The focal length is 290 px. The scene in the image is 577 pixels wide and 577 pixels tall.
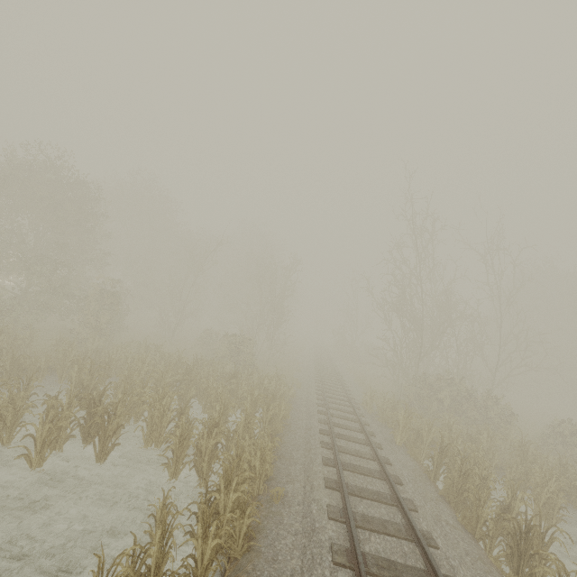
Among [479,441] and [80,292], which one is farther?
[80,292]

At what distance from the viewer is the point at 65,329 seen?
20.0 metres

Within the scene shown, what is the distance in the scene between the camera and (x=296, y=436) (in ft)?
36.4

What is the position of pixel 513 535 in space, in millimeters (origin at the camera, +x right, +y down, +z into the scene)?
(5452, 5976, 6992)

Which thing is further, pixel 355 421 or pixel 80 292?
pixel 80 292

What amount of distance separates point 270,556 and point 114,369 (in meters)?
12.7

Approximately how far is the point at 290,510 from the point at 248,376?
828 cm

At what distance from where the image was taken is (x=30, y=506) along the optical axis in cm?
638

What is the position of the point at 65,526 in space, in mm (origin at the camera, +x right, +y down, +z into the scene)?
(-4698, 5021, 6074)

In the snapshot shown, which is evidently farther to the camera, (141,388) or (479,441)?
(479,441)

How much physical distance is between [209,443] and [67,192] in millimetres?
19647

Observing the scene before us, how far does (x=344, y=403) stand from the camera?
16781 millimetres

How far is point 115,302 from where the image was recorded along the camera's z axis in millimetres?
18359

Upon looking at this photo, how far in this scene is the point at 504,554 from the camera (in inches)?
276

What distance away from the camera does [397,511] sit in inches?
295

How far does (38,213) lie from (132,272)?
12.6m

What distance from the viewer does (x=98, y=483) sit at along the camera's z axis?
7469 mm

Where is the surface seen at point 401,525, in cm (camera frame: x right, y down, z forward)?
(270, 565, 689)

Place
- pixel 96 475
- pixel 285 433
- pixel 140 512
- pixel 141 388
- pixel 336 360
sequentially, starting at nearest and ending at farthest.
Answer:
pixel 140 512, pixel 96 475, pixel 141 388, pixel 285 433, pixel 336 360

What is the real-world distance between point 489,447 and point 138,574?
1412 cm

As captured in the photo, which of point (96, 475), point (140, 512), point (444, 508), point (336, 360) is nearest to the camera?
point (140, 512)

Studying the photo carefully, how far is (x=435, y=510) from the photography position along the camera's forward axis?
8164 millimetres

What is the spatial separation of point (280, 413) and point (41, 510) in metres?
7.70
